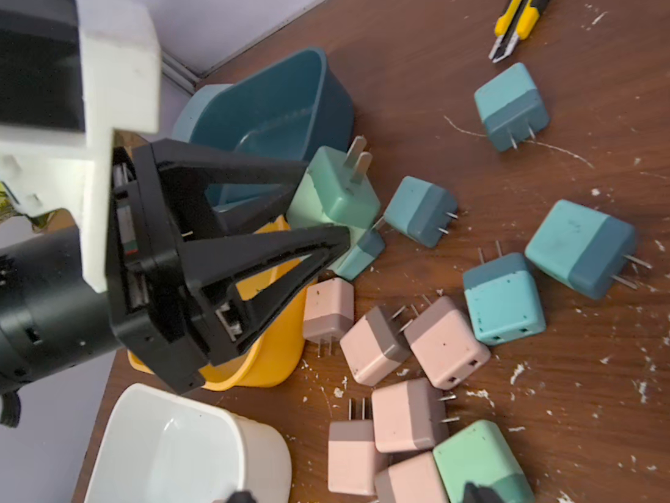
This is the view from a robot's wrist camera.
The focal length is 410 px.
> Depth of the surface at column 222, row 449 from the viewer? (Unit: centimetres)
Estimated at 41.0 centimetres.
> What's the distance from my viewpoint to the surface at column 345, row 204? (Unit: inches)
Roughly 8.0 inches.
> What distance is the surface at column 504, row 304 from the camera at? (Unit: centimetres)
Roughly 25.7 centimetres.
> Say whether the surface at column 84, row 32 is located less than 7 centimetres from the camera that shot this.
no
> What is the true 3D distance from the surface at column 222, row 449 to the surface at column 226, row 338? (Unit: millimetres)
It's about 273 millimetres.
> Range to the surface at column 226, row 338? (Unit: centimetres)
19.2 centimetres.
